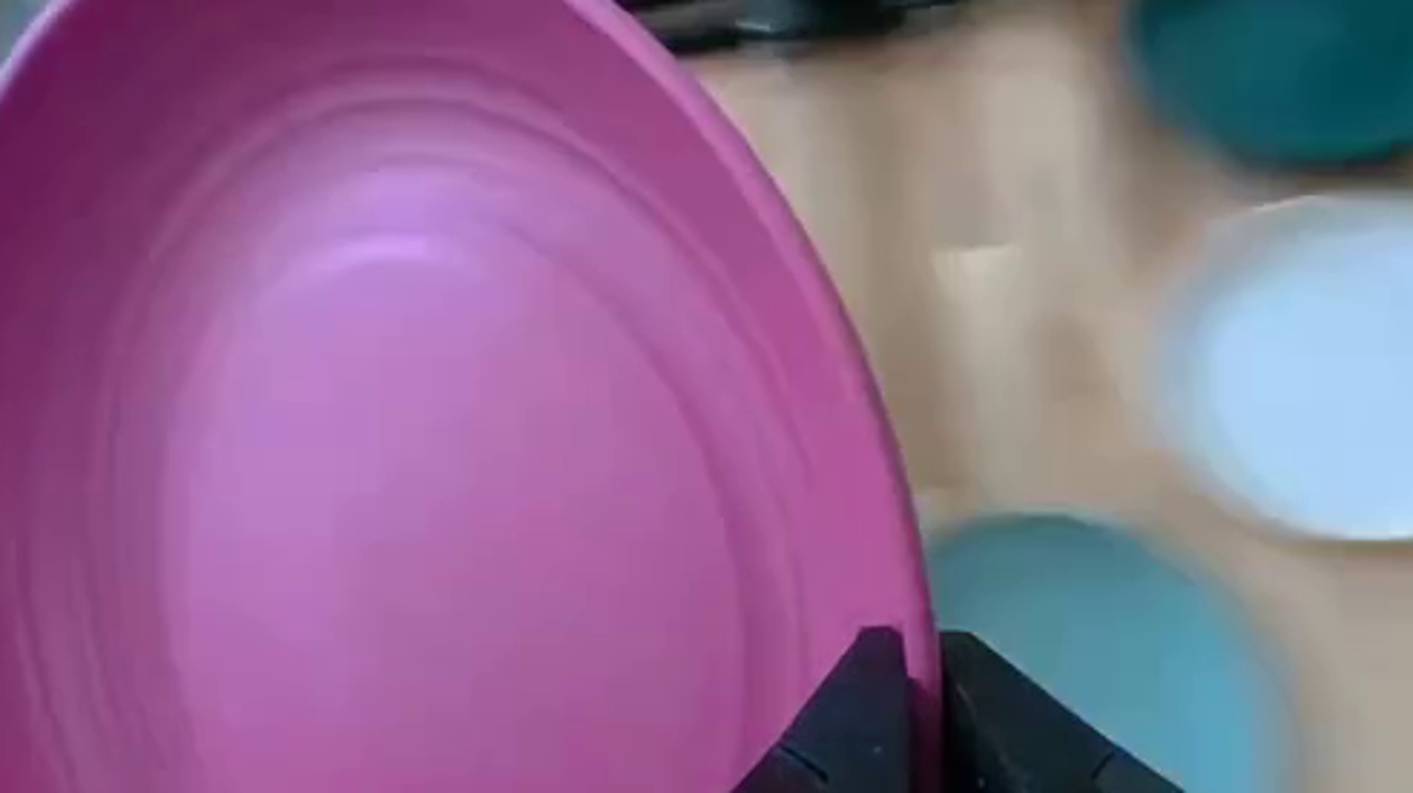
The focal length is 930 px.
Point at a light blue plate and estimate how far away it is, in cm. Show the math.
Location: (1130, 636)
Endpoints: (962, 529), (1282, 743)
Apparent size = √((1282 − 962)² + (743 − 529)²) = 385 px
True size ≈ 16.4 cm
Depth = focal length × true size ÷ apparent size = 930 × 16.4 ÷ 385 = 39.6 cm
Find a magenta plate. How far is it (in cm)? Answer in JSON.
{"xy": [420, 550], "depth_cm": 15.3}
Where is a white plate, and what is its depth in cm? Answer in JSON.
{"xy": [1377, 389], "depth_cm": 43.1}
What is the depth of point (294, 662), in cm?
16.1
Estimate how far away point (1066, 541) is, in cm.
43.2
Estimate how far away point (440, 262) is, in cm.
14.8
